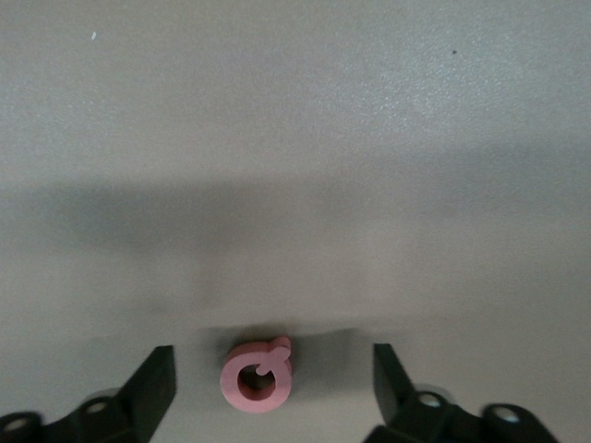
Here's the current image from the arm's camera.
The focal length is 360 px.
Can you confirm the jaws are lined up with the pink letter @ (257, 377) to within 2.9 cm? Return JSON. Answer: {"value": true}
